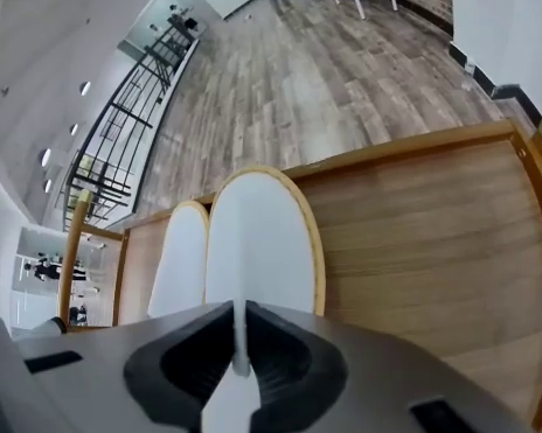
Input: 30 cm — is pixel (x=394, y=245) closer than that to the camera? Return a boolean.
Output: True
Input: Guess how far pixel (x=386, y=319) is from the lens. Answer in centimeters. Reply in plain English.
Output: Around 10.7 cm.
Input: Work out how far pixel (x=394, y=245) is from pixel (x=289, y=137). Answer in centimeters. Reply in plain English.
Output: About 107.1 cm apart.
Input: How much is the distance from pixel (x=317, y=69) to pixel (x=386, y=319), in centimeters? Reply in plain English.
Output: I get 156.6 cm.
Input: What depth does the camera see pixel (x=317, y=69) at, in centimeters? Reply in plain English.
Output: I'd estimate 110.8 cm.
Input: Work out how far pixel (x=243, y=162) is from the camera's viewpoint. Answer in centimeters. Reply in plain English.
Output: It's about 119.4 cm away.
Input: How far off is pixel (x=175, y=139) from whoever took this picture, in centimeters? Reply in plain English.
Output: Roughly 198.0 cm from the viewpoint.
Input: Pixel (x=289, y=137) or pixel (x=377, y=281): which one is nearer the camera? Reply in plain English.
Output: Pixel (x=377, y=281) sits closer.
